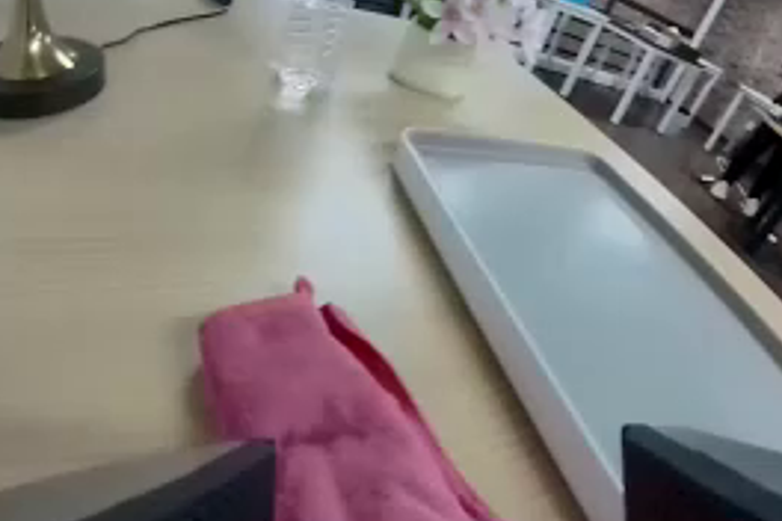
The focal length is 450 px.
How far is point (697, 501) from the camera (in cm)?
7.1
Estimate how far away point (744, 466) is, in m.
0.071
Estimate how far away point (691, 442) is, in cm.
8.7
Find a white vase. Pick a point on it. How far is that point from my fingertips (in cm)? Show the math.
Where the fingertips would meet: pixel (475, 431), depth ≈ 11.0 cm
White vase: pixel (436, 69), depth ≈ 53.9 cm
Forward = object depth − fingertip depth = 53.9 − 11.0 = 42.9 cm
Right of the fingertips ≈ -1.8 cm
Down from the fingertips ≈ -25.0 cm
Total distance = √(forward² + right² + down²) = √(42.9² + (-1.8)² + (-25.0)²) = 49.7 cm
